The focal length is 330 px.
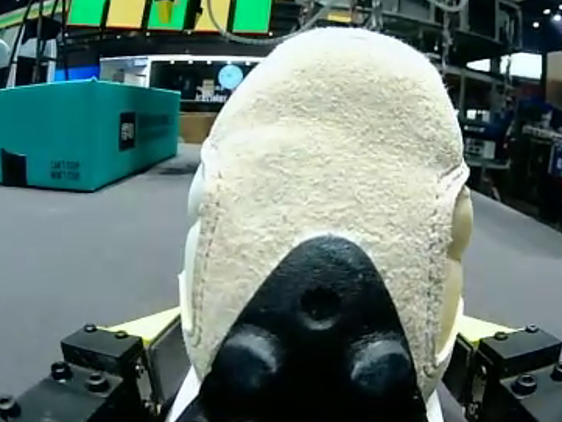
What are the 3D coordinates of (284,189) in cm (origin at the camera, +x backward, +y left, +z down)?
(-6.6, -0.1, -0.4)

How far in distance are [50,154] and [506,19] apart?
3.106 m

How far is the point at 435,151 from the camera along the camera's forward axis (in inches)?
2.55

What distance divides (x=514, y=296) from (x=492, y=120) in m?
2.787

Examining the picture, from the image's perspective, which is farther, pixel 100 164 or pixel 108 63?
pixel 108 63

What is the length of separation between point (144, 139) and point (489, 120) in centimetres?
276.7

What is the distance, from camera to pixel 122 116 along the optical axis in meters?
0.428

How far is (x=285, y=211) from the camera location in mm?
65

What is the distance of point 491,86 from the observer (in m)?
2.188

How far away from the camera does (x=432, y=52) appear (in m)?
2.267

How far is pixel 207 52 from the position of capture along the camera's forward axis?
451.0 cm

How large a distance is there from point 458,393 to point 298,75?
9.9cm

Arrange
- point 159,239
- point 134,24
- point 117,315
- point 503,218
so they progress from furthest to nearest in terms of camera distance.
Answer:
point 134,24 → point 503,218 → point 159,239 → point 117,315

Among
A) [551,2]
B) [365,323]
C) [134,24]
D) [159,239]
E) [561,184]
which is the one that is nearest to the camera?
[365,323]

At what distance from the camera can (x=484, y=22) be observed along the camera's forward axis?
1973 mm

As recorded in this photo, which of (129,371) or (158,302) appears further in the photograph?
(158,302)

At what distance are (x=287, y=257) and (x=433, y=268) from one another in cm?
3.0

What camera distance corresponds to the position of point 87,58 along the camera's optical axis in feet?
13.887

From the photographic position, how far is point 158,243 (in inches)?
9.99

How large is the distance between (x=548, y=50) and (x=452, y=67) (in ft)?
5.687

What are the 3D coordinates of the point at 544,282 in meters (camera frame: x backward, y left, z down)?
(-0.197, -0.207, 0.061)

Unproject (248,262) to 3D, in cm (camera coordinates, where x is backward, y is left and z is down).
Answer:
(-6.4, 0.6, 1.0)

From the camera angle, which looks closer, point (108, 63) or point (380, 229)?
point (380, 229)
